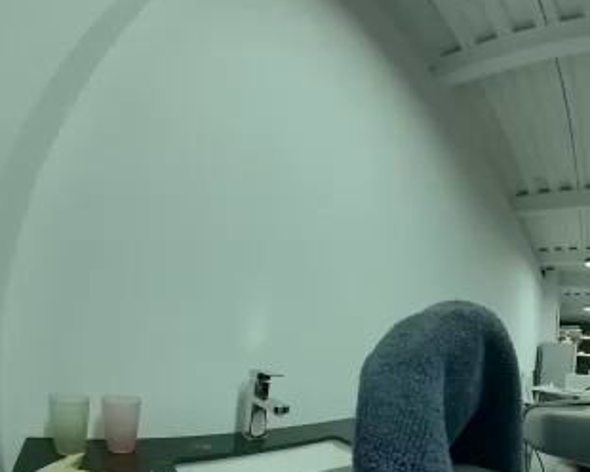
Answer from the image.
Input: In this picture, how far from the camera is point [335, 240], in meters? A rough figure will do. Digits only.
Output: 0.96
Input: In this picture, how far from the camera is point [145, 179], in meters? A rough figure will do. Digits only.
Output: 0.66
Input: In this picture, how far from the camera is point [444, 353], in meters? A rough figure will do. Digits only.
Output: 0.08
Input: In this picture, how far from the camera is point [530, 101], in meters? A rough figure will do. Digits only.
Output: 1.53
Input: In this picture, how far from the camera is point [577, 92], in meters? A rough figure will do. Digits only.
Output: 1.26
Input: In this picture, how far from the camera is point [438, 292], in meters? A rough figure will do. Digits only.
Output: 1.31
